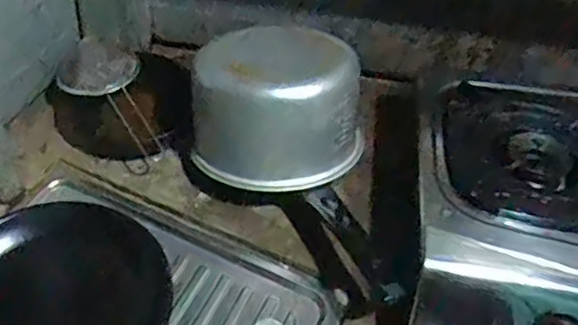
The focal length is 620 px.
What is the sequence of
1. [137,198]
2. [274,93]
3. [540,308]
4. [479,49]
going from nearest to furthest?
[540,308] < [274,93] < [137,198] < [479,49]

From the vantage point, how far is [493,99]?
80.9 cm

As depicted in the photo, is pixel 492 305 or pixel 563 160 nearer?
pixel 492 305

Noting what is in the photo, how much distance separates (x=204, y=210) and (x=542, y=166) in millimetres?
407

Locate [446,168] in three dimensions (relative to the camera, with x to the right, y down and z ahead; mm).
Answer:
(171, 6, 701)

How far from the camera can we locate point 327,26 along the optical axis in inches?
34.23

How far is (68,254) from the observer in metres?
0.692

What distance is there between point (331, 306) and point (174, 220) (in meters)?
0.217

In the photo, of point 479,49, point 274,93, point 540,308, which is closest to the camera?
point 540,308

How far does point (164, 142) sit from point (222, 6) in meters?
0.228

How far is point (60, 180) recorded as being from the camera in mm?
790

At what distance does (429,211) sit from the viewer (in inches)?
26.01

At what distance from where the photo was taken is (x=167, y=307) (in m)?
0.703

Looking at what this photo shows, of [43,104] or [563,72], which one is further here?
[563,72]

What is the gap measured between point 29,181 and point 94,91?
14.5 cm

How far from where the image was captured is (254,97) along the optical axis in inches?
27.87

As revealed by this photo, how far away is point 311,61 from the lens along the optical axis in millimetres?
850

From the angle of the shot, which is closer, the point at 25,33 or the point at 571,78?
the point at 25,33

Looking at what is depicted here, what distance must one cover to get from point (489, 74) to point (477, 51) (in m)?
0.064

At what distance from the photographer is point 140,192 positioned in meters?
0.791

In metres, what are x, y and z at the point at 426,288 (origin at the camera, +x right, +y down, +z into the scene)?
(0.136, 0.126, 0.649)

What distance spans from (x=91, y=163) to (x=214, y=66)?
0.230 m

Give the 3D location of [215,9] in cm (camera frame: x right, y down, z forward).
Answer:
(-10.8, -22.4, 88.4)
